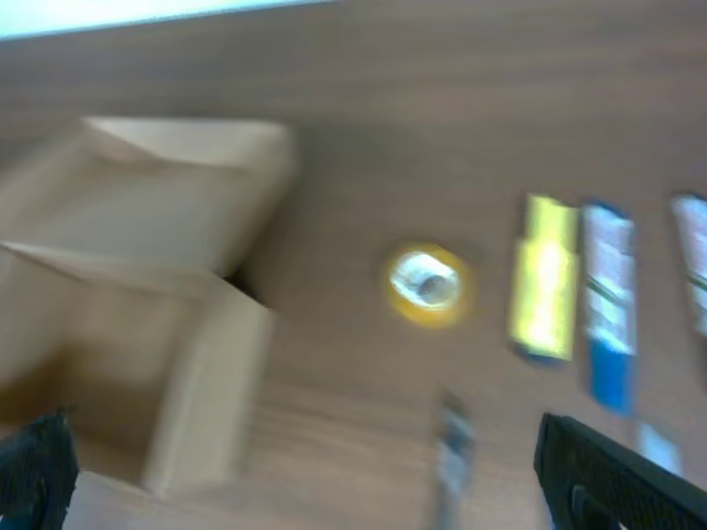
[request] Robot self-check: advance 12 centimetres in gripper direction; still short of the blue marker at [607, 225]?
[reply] Yep
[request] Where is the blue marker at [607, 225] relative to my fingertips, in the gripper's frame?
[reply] 21.3 centimetres right, 4.7 centimetres down and 25.3 centimetres forward
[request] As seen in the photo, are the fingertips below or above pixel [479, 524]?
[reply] Above
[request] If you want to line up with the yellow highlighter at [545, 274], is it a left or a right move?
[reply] Right
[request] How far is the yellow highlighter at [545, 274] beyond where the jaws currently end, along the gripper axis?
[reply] ~23.2 centimetres
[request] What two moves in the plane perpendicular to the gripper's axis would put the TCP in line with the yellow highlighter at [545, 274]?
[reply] 16.4 centimetres right and 7.6 centimetres down
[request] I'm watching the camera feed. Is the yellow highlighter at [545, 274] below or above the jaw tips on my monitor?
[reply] Above
